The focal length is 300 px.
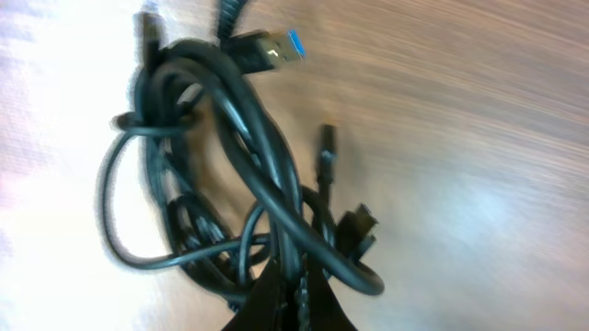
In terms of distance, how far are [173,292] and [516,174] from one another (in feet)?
0.86

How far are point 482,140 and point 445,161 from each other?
31 mm

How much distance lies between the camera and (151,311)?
0.20 meters

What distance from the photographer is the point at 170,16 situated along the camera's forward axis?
0.573 feet

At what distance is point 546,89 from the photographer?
0.21 metres

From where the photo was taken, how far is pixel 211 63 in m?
0.09

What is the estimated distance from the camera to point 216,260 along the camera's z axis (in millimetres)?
145

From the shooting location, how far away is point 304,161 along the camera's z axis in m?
0.20

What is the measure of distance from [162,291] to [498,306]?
10.22 inches

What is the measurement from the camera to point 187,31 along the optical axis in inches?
6.98

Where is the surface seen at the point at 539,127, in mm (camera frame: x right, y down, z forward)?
(180, -29, 217)

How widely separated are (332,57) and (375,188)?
9.3cm

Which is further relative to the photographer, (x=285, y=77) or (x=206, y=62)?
(x=285, y=77)

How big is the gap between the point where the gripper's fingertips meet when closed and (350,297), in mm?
147

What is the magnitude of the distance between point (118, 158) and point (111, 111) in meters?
0.03

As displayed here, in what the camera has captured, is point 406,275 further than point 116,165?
Yes

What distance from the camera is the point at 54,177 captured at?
18.1 centimetres

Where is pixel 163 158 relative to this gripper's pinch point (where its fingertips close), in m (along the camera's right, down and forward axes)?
(-0.070, -0.038, 0.066)

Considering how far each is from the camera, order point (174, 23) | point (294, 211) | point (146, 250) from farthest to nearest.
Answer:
point (146, 250) > point (174, 23) > point (294, 211)

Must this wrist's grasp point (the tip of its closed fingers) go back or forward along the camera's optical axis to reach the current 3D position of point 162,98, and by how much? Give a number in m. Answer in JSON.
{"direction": "forward", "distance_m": 0.039}

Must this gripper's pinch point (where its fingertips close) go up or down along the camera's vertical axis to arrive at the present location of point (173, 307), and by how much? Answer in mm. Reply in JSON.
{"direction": "down", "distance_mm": 64}

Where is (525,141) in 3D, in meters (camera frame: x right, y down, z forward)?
(0.170, -0.019, 0.218)

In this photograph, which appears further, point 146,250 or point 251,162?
point 146,250

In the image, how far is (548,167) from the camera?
0.22 m

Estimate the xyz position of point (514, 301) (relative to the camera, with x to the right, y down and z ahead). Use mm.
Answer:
(179, 110, 240)

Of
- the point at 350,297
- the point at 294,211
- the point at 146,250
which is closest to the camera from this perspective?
the point at 294,211

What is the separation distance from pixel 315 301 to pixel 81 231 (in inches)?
7.39
